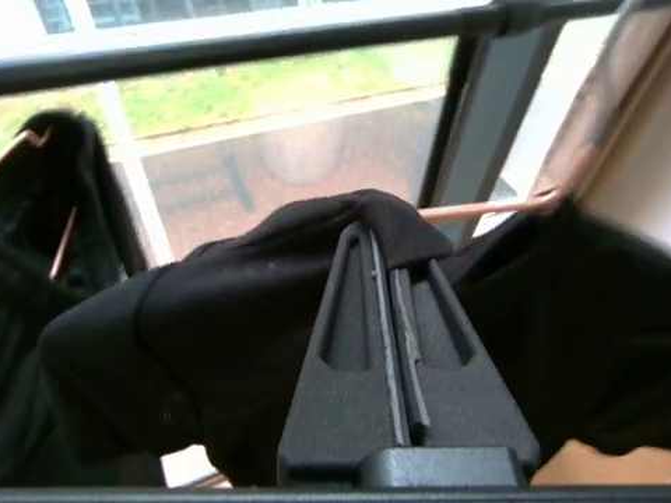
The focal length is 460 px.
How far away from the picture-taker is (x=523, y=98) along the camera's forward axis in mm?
1308

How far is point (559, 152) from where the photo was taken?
140.5 centimetres

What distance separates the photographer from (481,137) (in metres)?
1.435

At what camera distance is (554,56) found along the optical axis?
4.195ft

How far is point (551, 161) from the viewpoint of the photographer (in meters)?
1.432

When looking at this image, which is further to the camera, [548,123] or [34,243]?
[548,123]

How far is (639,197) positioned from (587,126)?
330 mm

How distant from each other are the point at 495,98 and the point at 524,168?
361mm

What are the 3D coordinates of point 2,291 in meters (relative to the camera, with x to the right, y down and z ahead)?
(-0.223, 0.027, 0.308)

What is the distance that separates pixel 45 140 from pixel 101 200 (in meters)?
0.078

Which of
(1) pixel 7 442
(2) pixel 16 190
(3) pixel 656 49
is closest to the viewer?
(1) pixel 7 442

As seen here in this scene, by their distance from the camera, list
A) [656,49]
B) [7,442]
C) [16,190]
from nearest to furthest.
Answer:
[7,442] < [16,190] < [656,49]

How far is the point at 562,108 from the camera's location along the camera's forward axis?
145.4 centimetres

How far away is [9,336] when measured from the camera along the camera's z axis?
310 millimetres

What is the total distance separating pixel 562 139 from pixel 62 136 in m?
1.366

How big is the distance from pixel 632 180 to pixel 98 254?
1582 mm

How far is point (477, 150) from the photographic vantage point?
1.454 metres

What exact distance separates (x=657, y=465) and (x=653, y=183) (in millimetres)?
848

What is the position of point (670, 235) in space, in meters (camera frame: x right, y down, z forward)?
(1.048, -0.050, 1.391)

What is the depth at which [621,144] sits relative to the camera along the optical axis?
1.344 m

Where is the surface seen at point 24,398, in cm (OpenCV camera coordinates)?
(-20.6, 9.8, 30.4)

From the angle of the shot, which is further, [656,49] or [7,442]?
[656,49]
